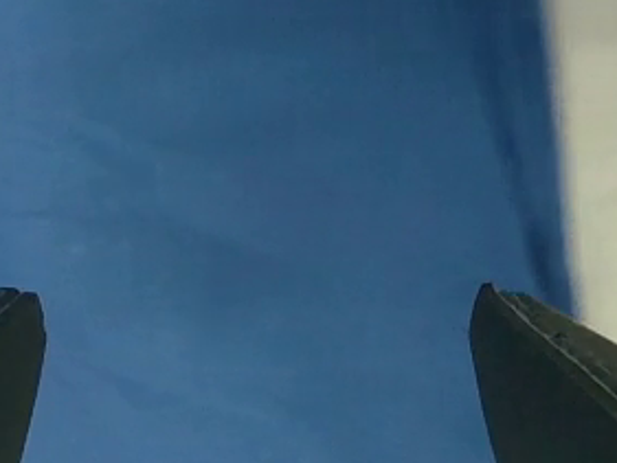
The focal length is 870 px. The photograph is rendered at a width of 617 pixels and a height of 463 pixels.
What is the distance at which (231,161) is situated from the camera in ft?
0.69

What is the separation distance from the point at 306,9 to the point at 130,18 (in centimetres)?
4.1

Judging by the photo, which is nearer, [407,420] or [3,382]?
[3,382]

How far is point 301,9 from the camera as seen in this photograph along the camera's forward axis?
195 mm

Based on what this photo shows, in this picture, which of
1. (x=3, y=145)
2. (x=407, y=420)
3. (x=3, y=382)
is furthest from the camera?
(x=407, y=420)

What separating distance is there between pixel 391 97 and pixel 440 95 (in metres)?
0.01

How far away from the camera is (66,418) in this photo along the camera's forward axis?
0.816 ft

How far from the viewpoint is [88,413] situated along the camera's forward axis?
0.812 feet

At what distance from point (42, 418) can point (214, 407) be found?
5.1 centimetres

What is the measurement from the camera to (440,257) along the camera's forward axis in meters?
0.23

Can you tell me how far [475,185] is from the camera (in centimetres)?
21.6

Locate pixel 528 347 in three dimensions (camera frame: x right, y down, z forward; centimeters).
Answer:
(3.0, 1.6, 12.3)

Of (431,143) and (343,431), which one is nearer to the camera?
(431,143)

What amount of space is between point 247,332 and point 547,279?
80mm

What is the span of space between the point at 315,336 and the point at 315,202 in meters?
0.04

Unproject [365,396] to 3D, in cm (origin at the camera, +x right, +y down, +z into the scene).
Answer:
(1.5, 4.5, 24.3)

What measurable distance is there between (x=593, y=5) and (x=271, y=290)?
10.5 centimetres

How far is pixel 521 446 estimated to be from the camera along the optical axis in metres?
0.13

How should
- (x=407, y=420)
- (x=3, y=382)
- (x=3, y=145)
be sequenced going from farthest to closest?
(x=407, y=420) > (x=3, y=145) > (x=3, y=382)

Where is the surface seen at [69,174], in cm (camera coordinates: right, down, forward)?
(-6.0, -1.4, 21.3)

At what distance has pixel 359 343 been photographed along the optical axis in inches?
9.28

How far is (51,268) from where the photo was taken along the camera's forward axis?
0.23m
